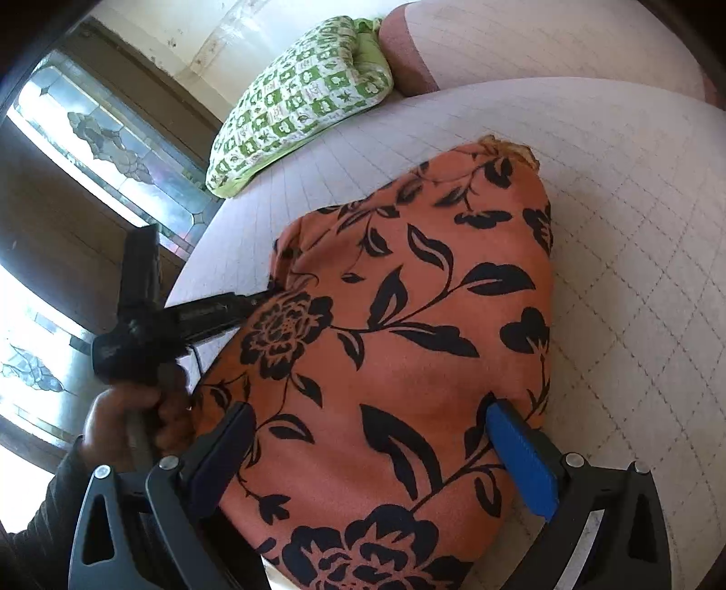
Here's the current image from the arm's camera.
The range from the camera to pixel (230, 145) is 494 mm.
The range from the camera to pixel (330, 488) is 106 mm.
The range from the camera to pixel (332, 454) is 114 mm.
The range from the camera to pixel (569, 209) is 151 mm.
The range from the camera to pixel (218, 308) is 178 mm.
The range from the camera to pixel (448, 120) is 293 mm.
The vector from pixel (569, 209) to pixel (230, 145) has a length of 657 mm.
